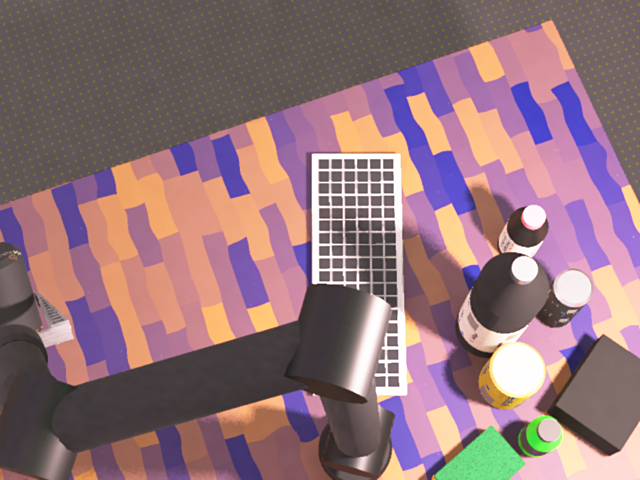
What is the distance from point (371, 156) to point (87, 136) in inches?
41.69

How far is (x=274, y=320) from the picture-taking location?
1684 mm

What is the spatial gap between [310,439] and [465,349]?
0.832ft

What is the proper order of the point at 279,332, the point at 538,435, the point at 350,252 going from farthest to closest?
1. the point at 350,252
2. the point at 538,435
3. the point at 279,332

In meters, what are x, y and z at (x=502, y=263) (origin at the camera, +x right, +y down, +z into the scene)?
(0.222, 0.029, 1.437)

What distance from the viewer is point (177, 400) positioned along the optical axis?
3.308 ft

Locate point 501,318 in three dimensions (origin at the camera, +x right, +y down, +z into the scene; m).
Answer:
(0.223, 0.097, 1.454)

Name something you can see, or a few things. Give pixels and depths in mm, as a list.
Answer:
- box (602, 396): 1594 mm
- can (566, 298): 1561 mm

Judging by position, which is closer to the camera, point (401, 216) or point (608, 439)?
point (608, 439)

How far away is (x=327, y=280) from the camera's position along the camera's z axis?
5.528 feet

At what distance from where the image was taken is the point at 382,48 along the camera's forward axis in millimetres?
2690

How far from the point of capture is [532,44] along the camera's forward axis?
5.962 feet

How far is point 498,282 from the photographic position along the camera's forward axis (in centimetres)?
142.7

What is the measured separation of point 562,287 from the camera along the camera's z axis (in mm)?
1565

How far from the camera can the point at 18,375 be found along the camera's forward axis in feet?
3.437

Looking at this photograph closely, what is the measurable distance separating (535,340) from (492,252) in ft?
0.465

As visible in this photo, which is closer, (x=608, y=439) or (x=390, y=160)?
(x=608, y=439)

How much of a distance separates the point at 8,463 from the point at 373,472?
1.909 feet
